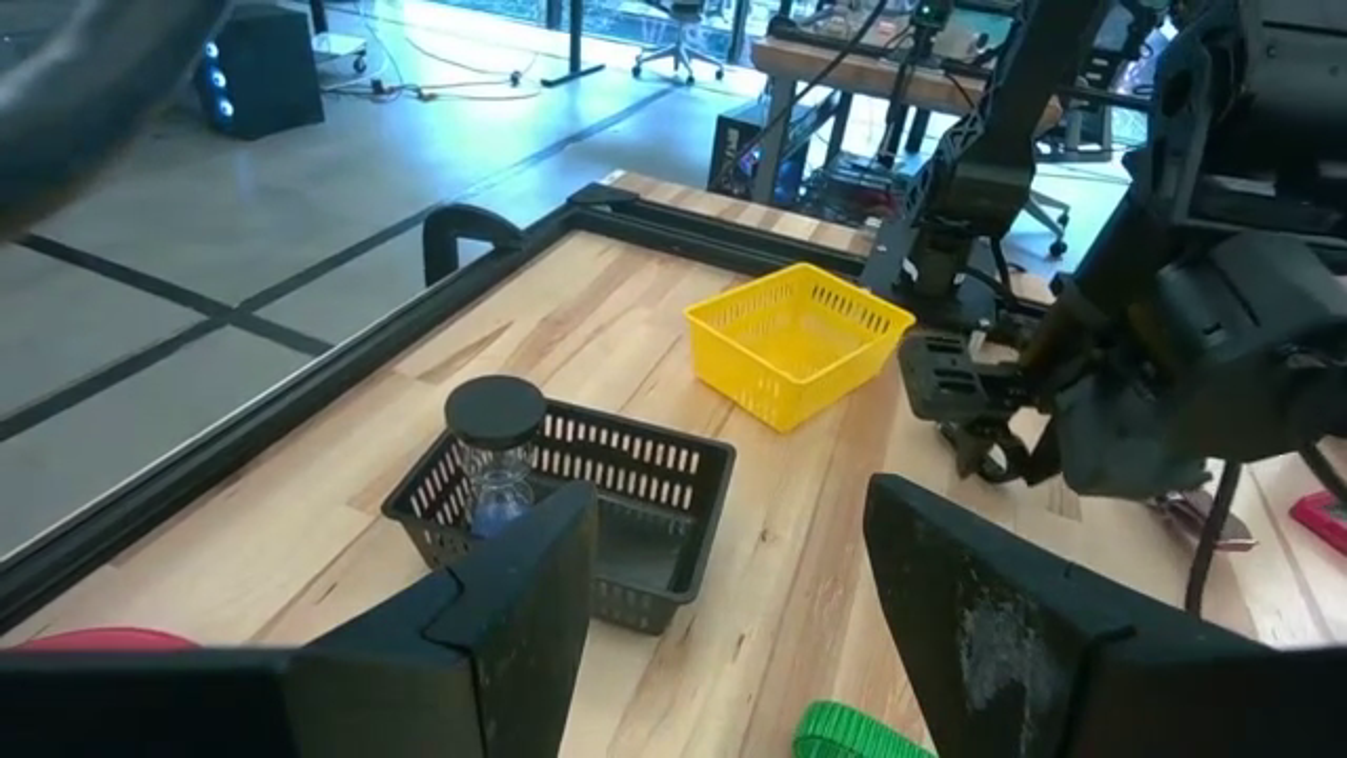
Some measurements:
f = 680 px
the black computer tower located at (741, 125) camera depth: 97.4 inches
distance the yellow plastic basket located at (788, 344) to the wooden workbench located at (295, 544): 15.3 inches
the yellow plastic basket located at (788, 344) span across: 4.9 inches
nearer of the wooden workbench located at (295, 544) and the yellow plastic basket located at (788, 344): the wooden workbench
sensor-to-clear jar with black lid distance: 12.1 inches
